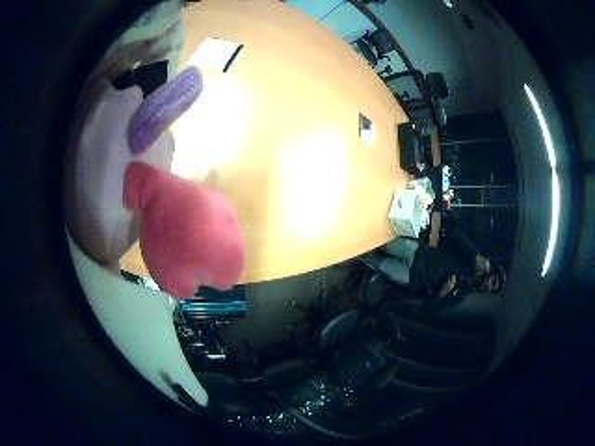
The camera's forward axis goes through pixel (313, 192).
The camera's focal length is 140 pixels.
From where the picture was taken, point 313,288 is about 1.49 meters away.
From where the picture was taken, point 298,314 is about 1.35 meters away.
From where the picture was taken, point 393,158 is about 0.93 meters away.
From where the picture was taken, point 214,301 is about 0.30 meters away.
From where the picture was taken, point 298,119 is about 0.45 meters away.
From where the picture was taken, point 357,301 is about 1.88 meters away.
